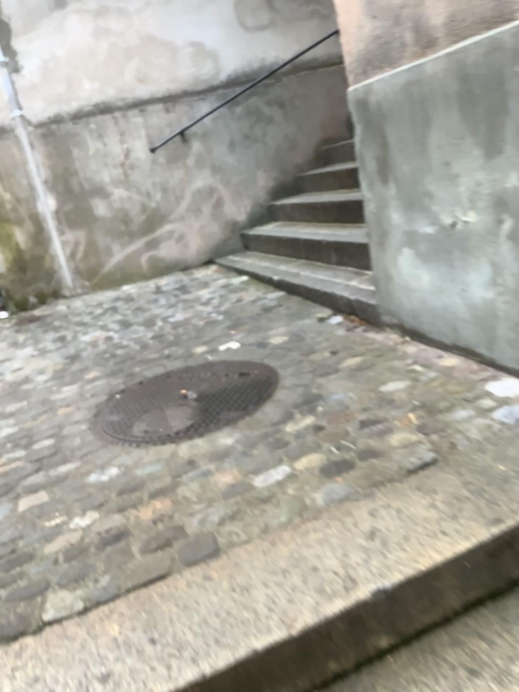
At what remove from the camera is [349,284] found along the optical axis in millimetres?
2938

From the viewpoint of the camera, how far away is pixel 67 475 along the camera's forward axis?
1.80 meters

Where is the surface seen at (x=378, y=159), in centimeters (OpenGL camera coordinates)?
(44, 65, -212)

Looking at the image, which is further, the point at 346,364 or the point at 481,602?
the point at 346,364

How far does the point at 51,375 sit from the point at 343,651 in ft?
6.87

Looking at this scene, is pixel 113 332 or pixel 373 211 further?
pixel 113 332

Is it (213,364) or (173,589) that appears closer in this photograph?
(173,589)

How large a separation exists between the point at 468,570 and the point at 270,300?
7.31 ft

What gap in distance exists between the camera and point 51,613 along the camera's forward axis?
1221 millimetres

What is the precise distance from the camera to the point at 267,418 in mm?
1899

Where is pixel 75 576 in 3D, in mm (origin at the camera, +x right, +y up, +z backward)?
(-413, -537, -1315)

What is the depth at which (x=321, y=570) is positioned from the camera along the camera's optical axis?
3.92 feet

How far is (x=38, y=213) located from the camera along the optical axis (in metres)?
4.48

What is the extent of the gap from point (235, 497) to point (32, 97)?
4.04 m

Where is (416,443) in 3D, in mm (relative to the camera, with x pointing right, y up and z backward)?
(427, -283, -1570)

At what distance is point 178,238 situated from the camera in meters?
4.82

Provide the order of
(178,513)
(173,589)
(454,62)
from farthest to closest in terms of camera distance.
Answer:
(454,62) → (178,513) → (173,589)

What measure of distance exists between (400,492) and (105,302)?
3.20 metres

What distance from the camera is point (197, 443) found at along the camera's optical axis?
1.83m

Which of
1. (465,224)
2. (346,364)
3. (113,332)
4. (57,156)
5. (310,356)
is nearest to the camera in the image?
(465,224)

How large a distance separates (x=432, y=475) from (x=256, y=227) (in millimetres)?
3463

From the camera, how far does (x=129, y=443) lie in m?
1.93

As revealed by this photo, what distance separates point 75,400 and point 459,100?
1814 mm
